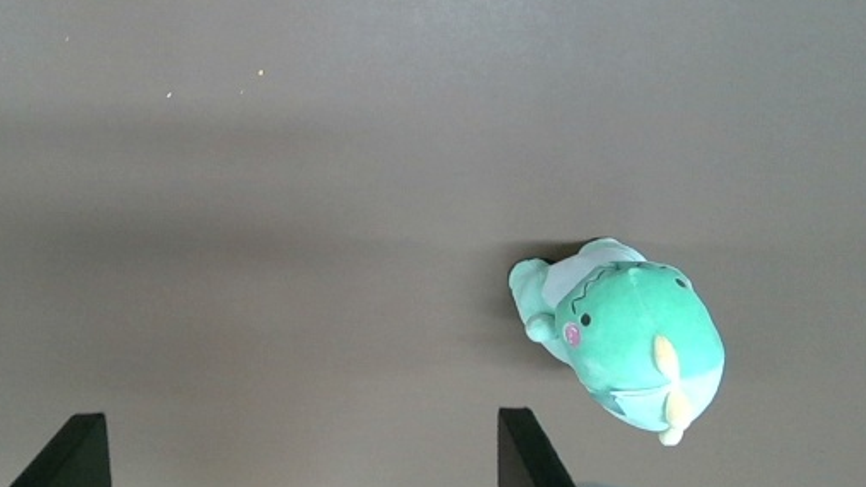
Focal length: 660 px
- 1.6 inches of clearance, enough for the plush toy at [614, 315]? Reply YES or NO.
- NO.
